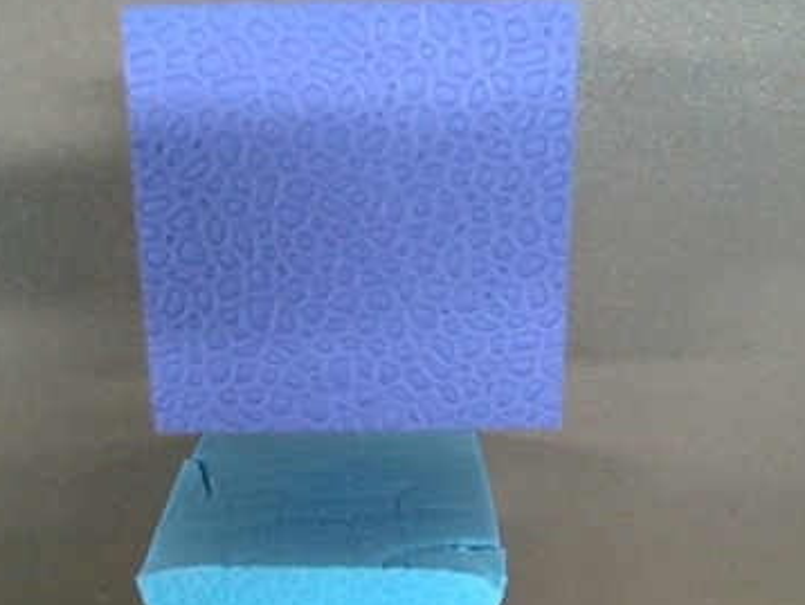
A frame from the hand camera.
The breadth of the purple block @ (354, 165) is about 58 mm.
